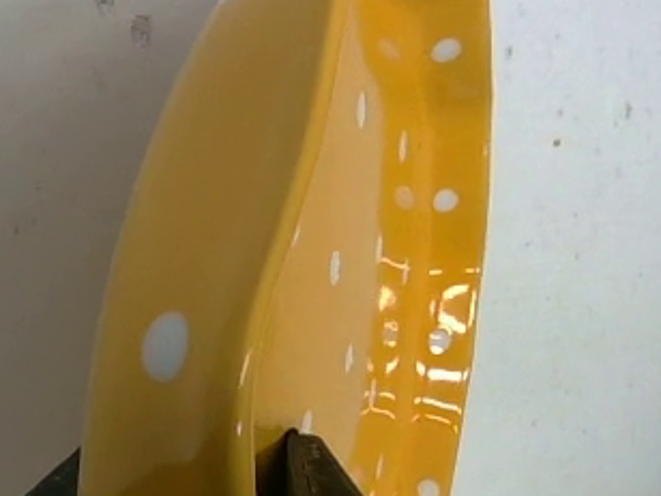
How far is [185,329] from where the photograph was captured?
94mm

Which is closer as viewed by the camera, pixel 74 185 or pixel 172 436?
pixel 172 436

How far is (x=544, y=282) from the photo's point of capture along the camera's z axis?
308mm

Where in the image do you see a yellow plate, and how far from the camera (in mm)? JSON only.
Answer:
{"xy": [355, 205], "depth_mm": 216}

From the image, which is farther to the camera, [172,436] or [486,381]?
[486,381]

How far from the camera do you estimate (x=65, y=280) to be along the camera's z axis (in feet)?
0.602

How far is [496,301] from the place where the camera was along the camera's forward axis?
11.44 inches

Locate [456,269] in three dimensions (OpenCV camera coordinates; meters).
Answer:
(0.035, 0.007, 0.248)

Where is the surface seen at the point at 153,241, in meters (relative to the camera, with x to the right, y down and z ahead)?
(-0.021, -0.001, 0.100)

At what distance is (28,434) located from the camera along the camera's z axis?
18.0 centimetres

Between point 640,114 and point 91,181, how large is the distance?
22.9 centimetres

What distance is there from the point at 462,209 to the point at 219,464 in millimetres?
164

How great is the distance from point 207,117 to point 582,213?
23.8 cm

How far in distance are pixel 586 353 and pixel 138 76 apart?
21.4cm

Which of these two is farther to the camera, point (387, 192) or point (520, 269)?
point (520, 269)

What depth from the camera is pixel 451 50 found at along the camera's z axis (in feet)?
0.747

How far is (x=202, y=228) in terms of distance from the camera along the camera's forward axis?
0.324 ft

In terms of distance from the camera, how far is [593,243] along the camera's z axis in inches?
12.84
